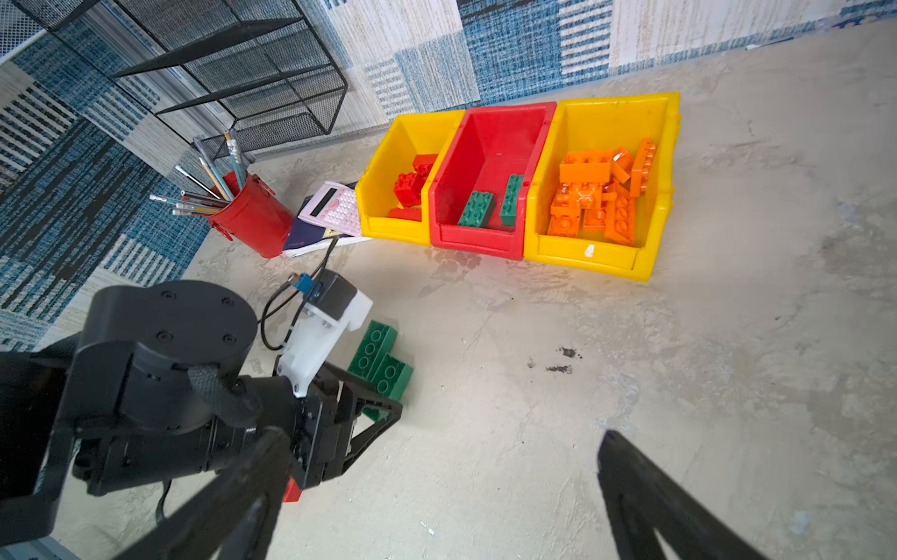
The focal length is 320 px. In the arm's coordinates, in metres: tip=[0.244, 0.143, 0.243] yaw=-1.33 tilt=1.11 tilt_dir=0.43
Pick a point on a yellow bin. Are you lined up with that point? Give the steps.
Yellow bin: at (608, 123)
Going straight down, the gripper lands at: (536, 488)
Error right in the picture ≈ 0.148 m
Error up in the picture ≈ 0.324 m
Picture right, in the arm's axes = (cos(yaw), sin(yaw)) = (cos(-1.33), sin(-1.33)) = (0.238, -0.971)
Picture up, in the arm's axes = (-sin(yaw), cos(yaw)) = (0.971, 0.238)
Move = error right × picture right + error up × picture up = 0.148 × (0.238, -0.971) + 0.324 × (0.971, 0.238) = (0.350, -0.067) m
Goal = tip + move = (0.244, 0.143) + (0.350, -0.067) = (0.594, 0.076) m
Length of the move = √(0.350² + (-0.067)²) = 0.356 m
Lined up (within 0.02 m)? 0.356 ≥ 0.02, so no
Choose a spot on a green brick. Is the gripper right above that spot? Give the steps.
Green brick: at (481, 203)
Going straight down, the gripper lands at: (536, 488)
Error right in the picture ≈ -0.014 m
Error up in the picture ≈ 0.296 m
Picture right, in the arm's axes = (cos(yaw), sin(yaw)) = (cos(-1.33), sin(-1.33)) = (0.238, -0.971)
Picture up, in the arm's axes = (-sin(yaw), cos(yaw)) = (0.971, 0.238)
Move = error right × picture right + error up × picture up = -0.014 × (0.238, -0.971) + 0.296 × (0.971, 0.238) = (0.284, 0.084) m
Goal = tip + move = (0.244, 0.143) + (0.284, 0.084) = (0.528, 0.227) m
Length of the move = √(0.284² + 0.084²) = 0.296 m
Lined up (within 0.02 m)? 0.296 ≥ 0.02, so no
